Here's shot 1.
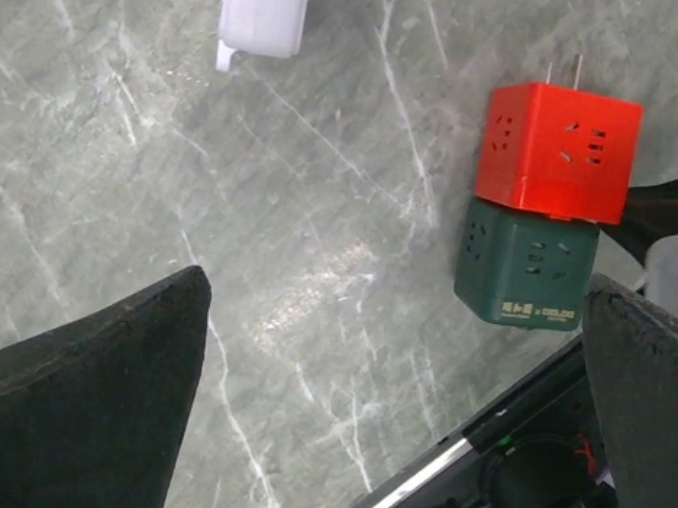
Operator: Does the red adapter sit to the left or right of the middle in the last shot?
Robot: Right.
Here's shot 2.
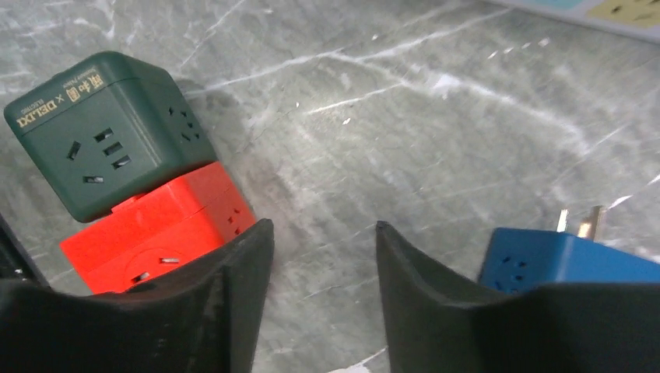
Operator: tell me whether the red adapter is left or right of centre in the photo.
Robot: Left.
